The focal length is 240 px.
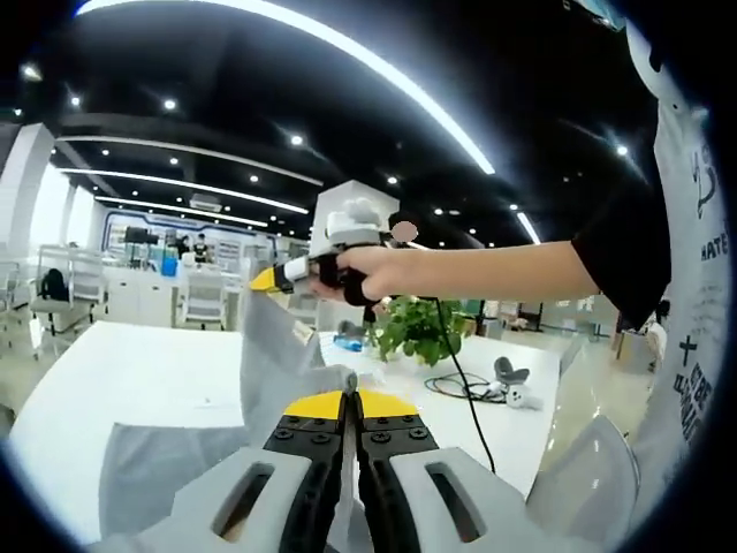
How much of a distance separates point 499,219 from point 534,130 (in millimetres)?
2725

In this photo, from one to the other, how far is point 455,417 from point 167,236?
6494 millimetres

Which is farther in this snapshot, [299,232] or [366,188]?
[299,232]

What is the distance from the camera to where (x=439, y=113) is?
69.27 inches

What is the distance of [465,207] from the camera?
14.197ft

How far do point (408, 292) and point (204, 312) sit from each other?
8.903 feet

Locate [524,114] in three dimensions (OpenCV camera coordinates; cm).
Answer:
(181.5, -181.6, 174.0)

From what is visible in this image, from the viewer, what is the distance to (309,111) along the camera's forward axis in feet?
7.824

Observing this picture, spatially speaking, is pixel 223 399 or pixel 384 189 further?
pixel 384 189

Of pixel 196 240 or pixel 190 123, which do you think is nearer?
pixel 190 123

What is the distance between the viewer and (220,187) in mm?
4447

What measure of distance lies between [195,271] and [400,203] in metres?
3.736

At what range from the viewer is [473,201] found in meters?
4.018

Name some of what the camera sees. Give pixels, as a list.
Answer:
- white tabletop [127,380]
- grey towel [276,369]

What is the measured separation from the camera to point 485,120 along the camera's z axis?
6.724 feet

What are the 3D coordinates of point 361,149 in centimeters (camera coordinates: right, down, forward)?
(2.3, -187.6, 315.3)

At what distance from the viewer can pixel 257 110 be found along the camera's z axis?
228.3cm

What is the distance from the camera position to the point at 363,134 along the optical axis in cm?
280.7
